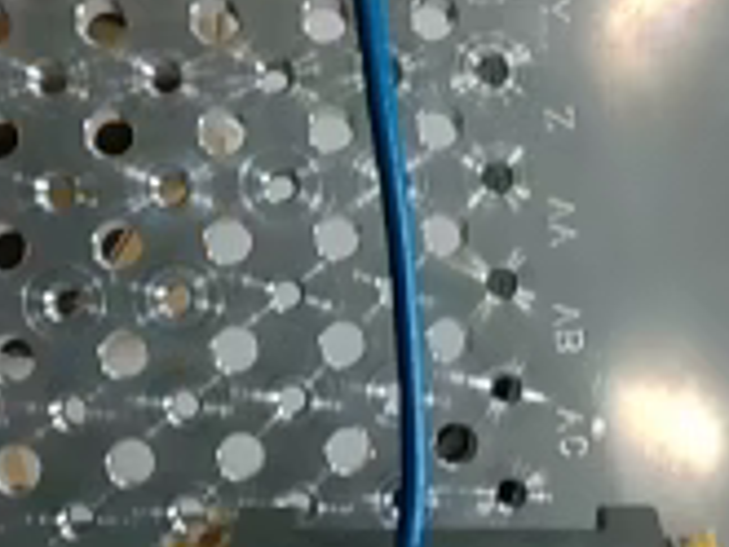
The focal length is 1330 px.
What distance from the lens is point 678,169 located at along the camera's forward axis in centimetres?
25.3

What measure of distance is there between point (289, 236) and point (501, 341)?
44 mm

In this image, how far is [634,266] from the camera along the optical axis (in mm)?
251

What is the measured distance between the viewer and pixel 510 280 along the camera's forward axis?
0.249 m

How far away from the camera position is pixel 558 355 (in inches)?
9.81

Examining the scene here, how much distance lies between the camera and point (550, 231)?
0.250 meters

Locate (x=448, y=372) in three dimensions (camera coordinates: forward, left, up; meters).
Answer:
(0.247, -0.016, -0.019)

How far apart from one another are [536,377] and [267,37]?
0.262 ft

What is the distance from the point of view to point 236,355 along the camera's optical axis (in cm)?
24.5

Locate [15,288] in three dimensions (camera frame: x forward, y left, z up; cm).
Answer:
(24.2, 6.2, -0.3)

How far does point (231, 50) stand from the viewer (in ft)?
0.813

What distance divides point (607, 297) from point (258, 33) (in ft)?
0.265

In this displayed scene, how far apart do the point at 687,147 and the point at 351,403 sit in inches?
3.15

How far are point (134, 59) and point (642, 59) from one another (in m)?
0.094

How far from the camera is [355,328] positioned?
246 millimetres

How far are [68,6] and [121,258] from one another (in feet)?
0.149

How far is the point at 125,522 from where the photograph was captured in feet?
0.792

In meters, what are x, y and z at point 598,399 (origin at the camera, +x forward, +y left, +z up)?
(0.249, -0.044, -0.024)
